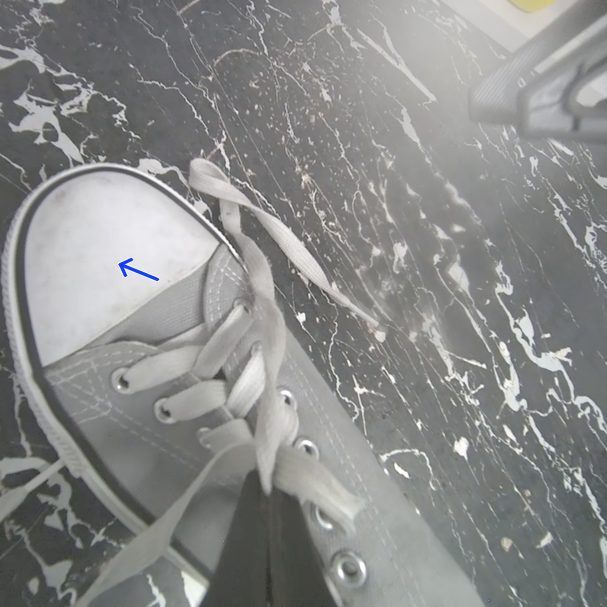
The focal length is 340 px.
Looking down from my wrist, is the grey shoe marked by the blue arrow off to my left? yep
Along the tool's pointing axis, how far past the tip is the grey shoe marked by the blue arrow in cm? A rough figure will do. 4
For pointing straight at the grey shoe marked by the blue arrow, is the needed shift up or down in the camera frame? up
